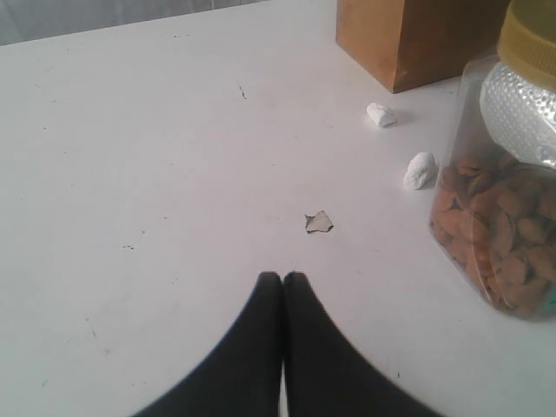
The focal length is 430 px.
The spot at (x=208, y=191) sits 13.9 inches from the camera.
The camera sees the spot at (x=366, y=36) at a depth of 18.2 inches.
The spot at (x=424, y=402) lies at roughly 8.6 inches from the camera.
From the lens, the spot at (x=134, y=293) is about 11.1 inches away.
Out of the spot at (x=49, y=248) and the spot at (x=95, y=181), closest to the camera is the spot at (x=49, y=248).
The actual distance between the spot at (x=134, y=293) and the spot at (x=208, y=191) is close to 4.1 inches.
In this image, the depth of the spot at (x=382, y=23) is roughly 16.6 inches.
